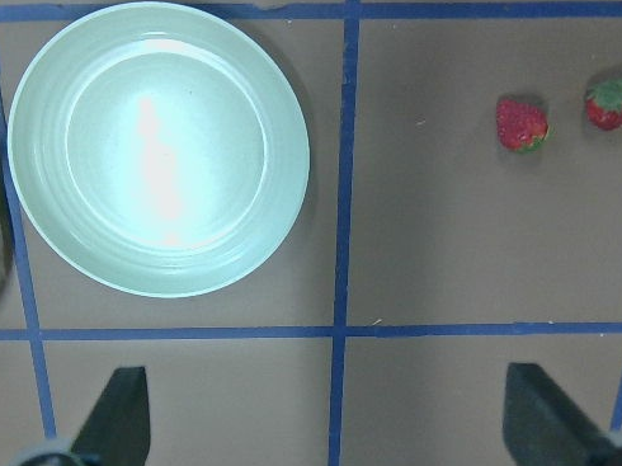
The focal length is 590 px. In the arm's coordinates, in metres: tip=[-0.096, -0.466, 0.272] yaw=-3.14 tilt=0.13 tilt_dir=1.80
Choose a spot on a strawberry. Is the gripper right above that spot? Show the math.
Strawberry: pixel (612, 100)
Spot straight below the gripper: (296, 165)
Offset right in the image ≈ 0.203 m
Offset up in the image ≈ 0.040 m
Image right, in the arm's axes = (cos(yaw), sin(yaw)) = (cos(-3.14), sin(-3.14)) = (-1.000, -0.002)
Image up, in the arm's axes = (-sin(yaw), cos(yaw)) = (0.002, -1.000)
Move = offset right · image right + offset up · image up = 0.203 · (-1.000, -0.002) + 0.040 · (0.002, -1.000) = (-0.203, -0.040) m
Target = tip + move = (-0.096, -0.466) + (-0.203, -0.040) = (-0.299, -0.506) m
Length of the move = √((-0.203)² + (-0.040)²) = 0.207 m
Lined up (within 0.02 m)? 0.207 ≥ 0.02, so no
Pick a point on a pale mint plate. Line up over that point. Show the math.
Pale mint plate: pixel (159, 146)
Spot straight below the gripper: (296, 165)
Offset right in the image ≈ -0.094 m
Offset up in the image ≈ 0.013 m
Image right, in the arm's axes = (cos(yaw), sin(yaw)) = (cos(-3.14), sin(-3.14)) = (-1.000, -0.002)
Image up, in the arm's axes = (-sin(yaw), cos(yaw)) = (0.002, -1.000)
Move = offset right · image right + offset up · image up = -0.094 · (-1.000, -0.002) + 0.013 · (0.002, -1.000) = (0.094, -0.013) m
Target = tip + move = (-0.096, -0.466) + (0.094, -0.013) = (-0.002, -0.479) m
Length of the move = √(0.094² + (-0.013)²) = 0.095 m
Lined up before moving (within 0.02 m)? 0.095 ≥ 0.02, so no
